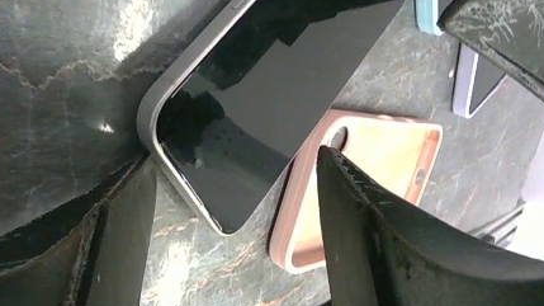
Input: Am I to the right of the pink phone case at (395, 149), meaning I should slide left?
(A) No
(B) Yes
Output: (A) No
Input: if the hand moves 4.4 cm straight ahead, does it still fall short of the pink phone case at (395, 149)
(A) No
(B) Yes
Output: (B) Yes
